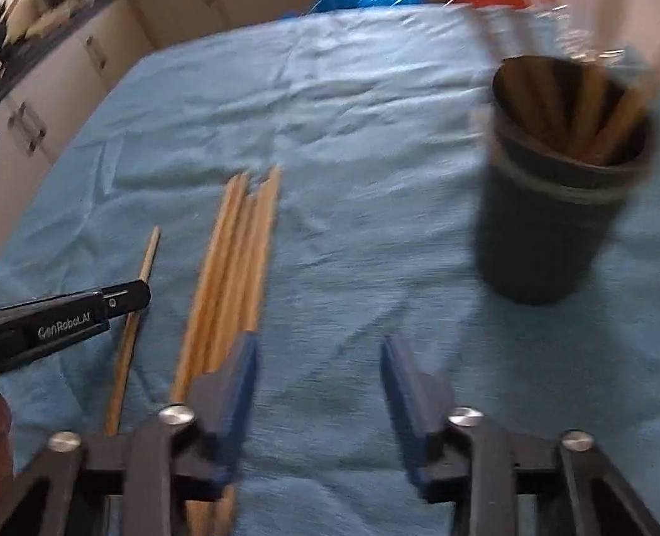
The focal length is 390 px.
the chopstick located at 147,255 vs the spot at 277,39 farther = The spot at 277,39.
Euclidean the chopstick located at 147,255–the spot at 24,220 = 22.1 cm.
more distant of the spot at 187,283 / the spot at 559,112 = The spot at 187,283.
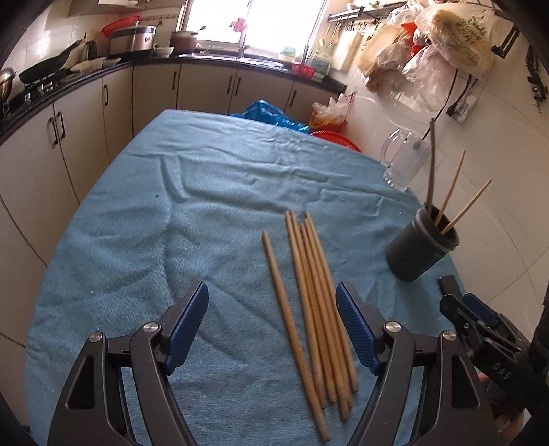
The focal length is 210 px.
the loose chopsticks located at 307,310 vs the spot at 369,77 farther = The spot at 369,77.
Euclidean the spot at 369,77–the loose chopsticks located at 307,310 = 108.8 cm.
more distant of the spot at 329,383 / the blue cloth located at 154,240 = The blue cloth located at 154,240.
